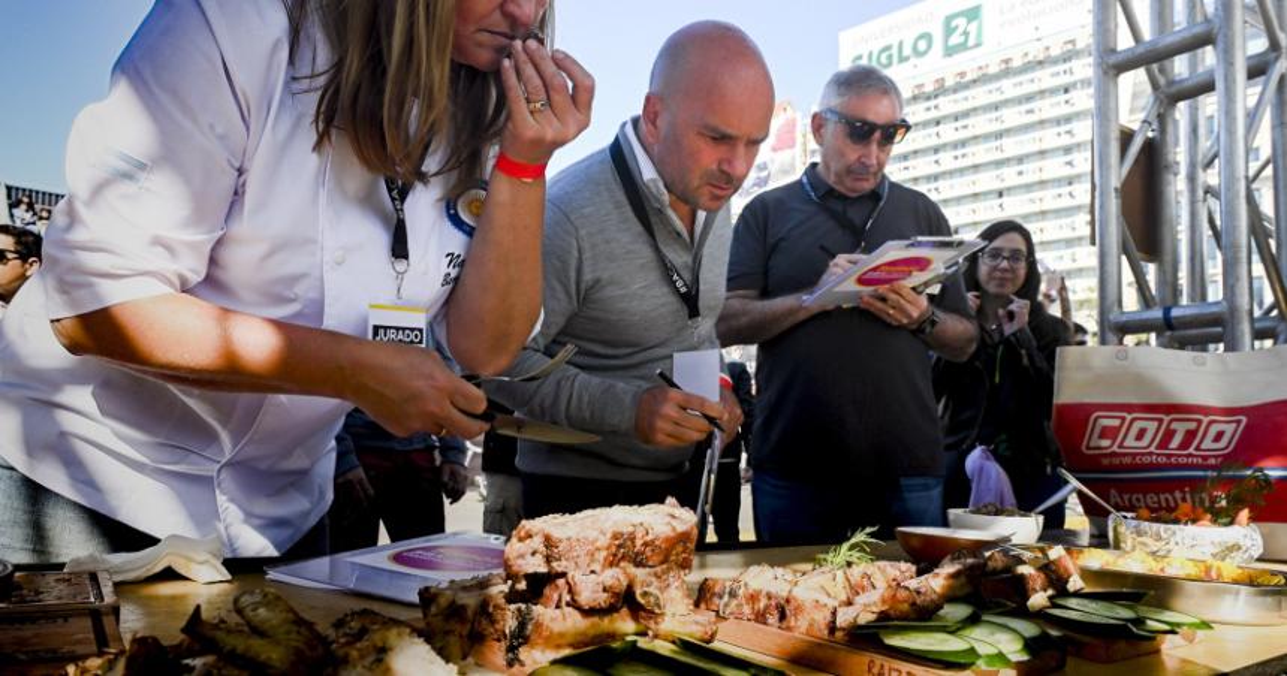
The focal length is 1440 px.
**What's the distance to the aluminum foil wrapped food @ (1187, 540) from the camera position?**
162 cm.

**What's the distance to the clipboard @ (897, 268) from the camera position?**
226 cm.

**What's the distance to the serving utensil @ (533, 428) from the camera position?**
141 cm.

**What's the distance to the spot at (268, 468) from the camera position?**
153 cm.

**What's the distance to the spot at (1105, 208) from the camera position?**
303 cm.

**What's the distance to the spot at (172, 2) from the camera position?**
138 cm.

